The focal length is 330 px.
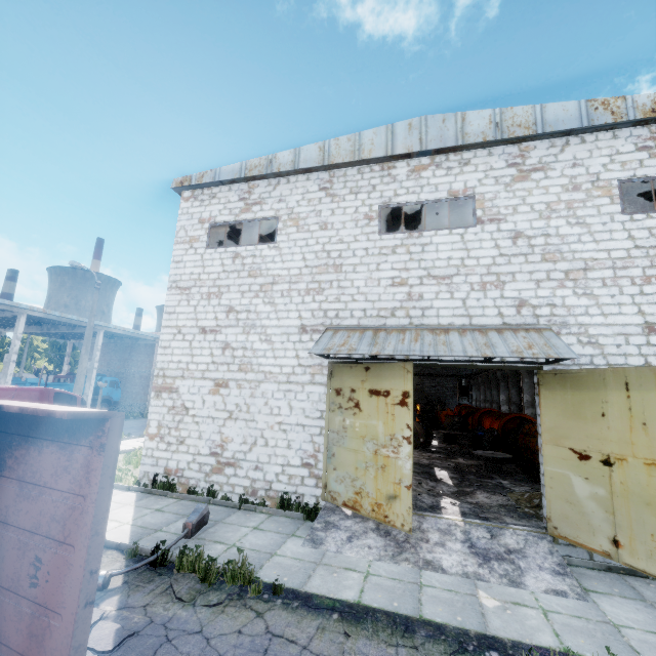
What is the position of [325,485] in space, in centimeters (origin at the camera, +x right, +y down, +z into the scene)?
(-7, 448, 934)

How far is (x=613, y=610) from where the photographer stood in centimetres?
567

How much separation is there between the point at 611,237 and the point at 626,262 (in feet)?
2.55

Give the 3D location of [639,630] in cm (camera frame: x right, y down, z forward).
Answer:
(492, 479, 518)

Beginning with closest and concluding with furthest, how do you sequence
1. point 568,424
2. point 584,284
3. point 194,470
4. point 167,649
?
point 167,649
point 568,424
point 584,284
point 194,470

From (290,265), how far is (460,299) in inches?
217

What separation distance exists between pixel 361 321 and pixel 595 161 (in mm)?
7831

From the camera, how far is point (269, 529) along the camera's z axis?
8.19 meters

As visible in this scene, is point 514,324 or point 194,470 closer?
point 514,324

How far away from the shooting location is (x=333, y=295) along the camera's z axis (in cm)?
1046

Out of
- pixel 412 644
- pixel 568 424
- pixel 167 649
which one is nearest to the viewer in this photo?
pixel 167 649

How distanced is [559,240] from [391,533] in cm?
882

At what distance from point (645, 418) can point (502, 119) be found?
8.72 metres

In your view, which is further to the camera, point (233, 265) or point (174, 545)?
point (233, 265)

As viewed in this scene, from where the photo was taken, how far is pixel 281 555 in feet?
22.8

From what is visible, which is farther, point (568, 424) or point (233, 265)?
point (233, 265)

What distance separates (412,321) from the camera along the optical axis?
962cm

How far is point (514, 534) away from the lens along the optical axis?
7777mm

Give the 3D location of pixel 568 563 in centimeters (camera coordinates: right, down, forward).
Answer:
(526, 515, 718)

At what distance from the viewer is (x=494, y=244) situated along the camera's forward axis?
941 cm

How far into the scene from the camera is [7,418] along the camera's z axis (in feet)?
12.4

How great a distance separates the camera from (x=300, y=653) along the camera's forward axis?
173 inches

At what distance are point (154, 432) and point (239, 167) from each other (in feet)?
32.6
